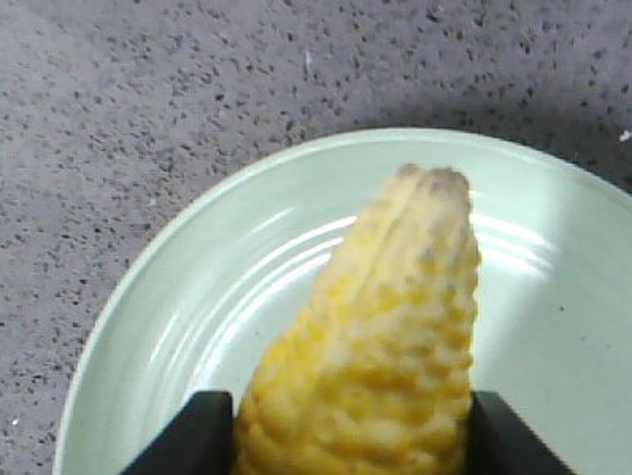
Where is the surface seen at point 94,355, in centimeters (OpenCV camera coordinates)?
(-6.7, 3.6, 24.2)

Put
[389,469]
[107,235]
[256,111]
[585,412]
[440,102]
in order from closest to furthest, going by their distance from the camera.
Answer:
[389,469], [585,412], [440,102], [256,111], [107,235]

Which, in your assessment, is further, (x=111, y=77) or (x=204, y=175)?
(x=111, y=77)

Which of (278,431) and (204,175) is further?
(204,175)

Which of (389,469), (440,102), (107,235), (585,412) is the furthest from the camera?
(107,235)

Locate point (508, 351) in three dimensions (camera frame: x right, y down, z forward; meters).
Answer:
(0.051, 0.030, 0.206)

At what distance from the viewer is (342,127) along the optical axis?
0.803ft

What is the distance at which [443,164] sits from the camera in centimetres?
20.5

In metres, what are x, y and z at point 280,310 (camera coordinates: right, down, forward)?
(-0.011, 0.022, 0.235)

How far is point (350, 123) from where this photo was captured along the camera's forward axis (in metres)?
0.24

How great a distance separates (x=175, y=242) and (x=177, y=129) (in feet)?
0.17

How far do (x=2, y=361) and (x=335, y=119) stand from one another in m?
0.15

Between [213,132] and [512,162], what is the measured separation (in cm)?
11.1

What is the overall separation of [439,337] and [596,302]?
102 millimetres

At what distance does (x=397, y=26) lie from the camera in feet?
0.79

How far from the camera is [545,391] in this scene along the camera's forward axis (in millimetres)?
201

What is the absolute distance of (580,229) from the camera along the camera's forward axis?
18.9 centimetres

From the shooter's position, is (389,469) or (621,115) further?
(621,115)

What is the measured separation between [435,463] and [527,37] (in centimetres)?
15.4

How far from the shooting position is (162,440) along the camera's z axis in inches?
3.88

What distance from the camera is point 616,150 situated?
208mm

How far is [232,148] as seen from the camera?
26.2 centimetres
